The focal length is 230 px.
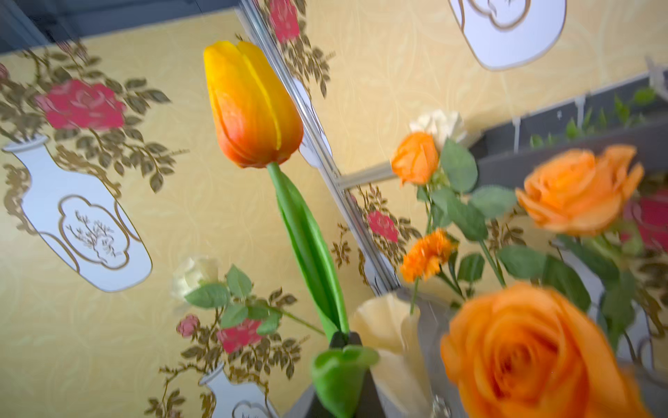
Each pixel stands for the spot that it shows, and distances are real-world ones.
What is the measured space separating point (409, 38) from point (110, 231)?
698 millimetres

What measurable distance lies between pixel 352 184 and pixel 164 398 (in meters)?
0.67

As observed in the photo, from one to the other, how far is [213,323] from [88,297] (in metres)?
0.25

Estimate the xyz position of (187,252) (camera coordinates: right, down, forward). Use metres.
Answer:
(-0.377, 0.097, 0.572)

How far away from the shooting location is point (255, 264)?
655mm

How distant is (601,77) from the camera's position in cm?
26.8

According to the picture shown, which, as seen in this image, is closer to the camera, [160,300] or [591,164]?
[591,164]

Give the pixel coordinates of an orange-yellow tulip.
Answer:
(253,105)

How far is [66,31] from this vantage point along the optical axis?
491mm

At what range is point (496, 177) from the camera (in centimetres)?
24.5

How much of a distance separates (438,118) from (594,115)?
0.15 metres

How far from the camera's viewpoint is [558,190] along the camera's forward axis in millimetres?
178

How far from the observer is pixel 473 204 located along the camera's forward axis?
261mm

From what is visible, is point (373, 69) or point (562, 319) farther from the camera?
point (373, 69)

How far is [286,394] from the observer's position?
687mm

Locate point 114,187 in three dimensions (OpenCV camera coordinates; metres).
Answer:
(-0.490, -0.046, 0.504)

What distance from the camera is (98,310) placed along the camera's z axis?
492 mm

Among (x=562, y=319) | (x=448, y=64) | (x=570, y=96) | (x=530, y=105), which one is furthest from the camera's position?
(x=448, y=64)
